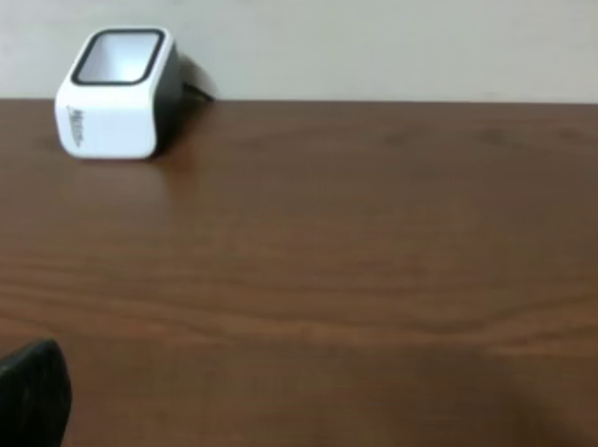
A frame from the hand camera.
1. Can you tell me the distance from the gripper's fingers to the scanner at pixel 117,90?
About 43.8cm straight-line.
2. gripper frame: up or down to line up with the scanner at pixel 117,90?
Go down.
